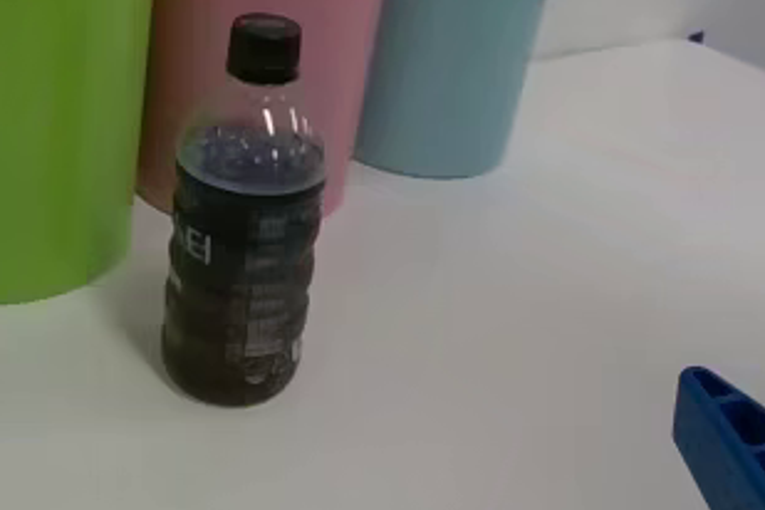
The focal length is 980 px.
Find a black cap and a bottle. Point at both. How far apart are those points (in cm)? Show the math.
Black cap: at (256, 45), depth: about 40.3 cm
Bottle: at (248, 184), depth: about 41.1 cm
Gap in the image plane: about 5.8 cm
Depth gap = 41.1 - 40.3 = 0.8 cm
Straight-line distance = sqrt(gap in the image plane^2 + depth gap^2) = sqrt(5.8^2 + 0.8^2) = 5.9 cm
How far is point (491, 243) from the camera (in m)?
0.637
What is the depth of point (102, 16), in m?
0.470
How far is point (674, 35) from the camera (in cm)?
107.3
